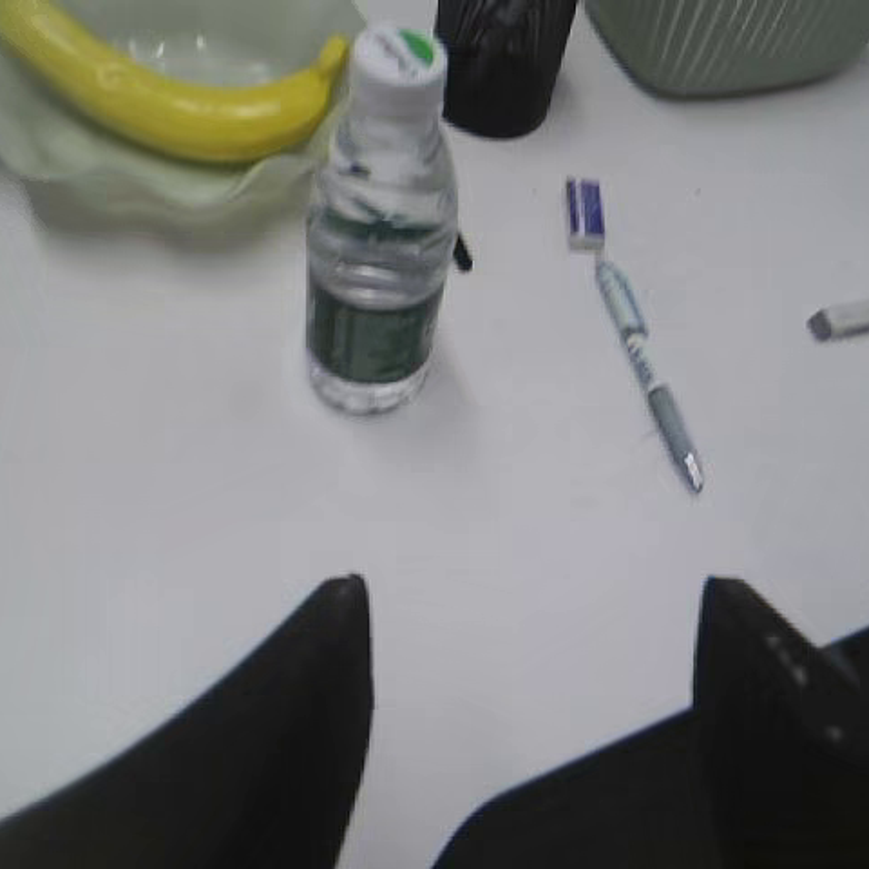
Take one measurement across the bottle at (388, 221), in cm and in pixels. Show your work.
True size: about 5.3 cm
Edges: (312, 206), (455, 236)
Size in the image = sqrt((455 - 312)^2 + (236 - 206)^2) = 146 px
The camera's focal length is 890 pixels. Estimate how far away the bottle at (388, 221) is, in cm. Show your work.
Depth = focal length * true size / size in the image = 890 * 5.3 / 146 = 32.3 cm
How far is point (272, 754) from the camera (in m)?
0.079
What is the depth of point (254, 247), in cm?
45.5
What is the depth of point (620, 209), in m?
0.528
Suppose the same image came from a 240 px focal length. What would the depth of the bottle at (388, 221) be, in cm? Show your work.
Depth = focal length * true size / size in the image = 240 * 5.3 / 146 = 8.7 cm
